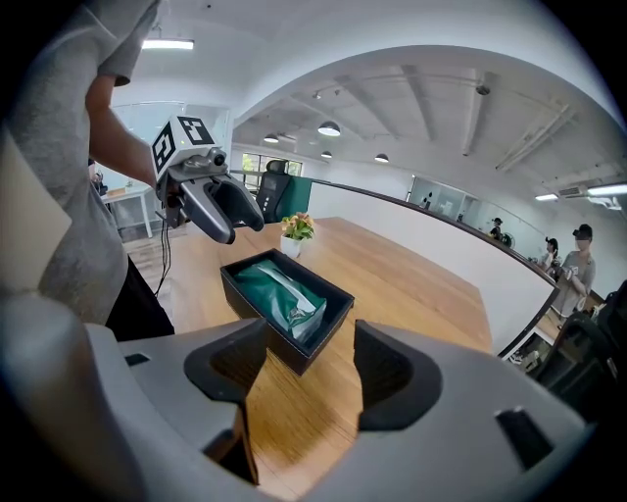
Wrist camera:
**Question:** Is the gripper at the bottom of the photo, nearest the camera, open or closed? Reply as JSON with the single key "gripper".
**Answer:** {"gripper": "open"}

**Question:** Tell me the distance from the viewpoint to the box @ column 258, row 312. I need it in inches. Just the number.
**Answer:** 7.3

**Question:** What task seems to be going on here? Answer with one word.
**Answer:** Packing

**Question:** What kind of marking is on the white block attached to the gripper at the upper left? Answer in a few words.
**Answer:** Black-and-white square marker patterns

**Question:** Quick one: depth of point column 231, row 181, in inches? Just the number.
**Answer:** 8.1

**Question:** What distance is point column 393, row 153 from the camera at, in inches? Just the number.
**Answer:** 188.7

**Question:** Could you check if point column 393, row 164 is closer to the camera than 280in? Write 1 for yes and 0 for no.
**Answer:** 1

